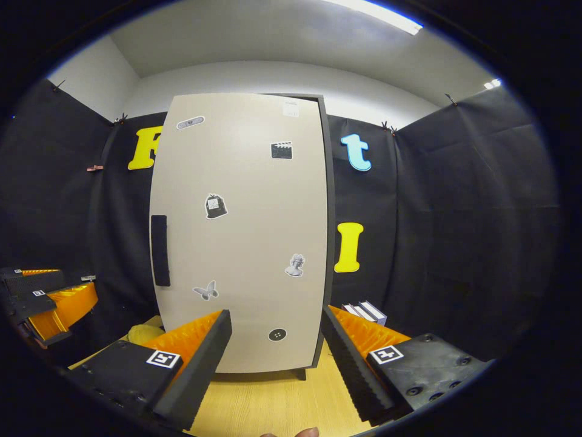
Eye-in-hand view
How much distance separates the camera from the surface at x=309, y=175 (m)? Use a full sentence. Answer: From where the picture was taken, the surface at x=309, y=175 is about 0.399 m away.
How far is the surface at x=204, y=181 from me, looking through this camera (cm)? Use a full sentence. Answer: The distance between the lens and the surface at x=204, y=181 is 32.3 cm.
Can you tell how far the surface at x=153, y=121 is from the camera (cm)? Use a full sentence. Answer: In this image, the depth of the surface at x=153, y=121 is roughly 78.7 cm.
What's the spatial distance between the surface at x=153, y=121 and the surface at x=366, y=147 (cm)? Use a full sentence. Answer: The surface at x=366, y=147 lies at a distance from the surface at x=153, y=121 of about 132.4 cm.
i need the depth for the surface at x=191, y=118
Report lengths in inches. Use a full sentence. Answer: From the viewpoint of this photo, the surface at x=191, y=118 is 12.4 in away.
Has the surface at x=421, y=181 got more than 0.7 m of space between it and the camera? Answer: Yep.
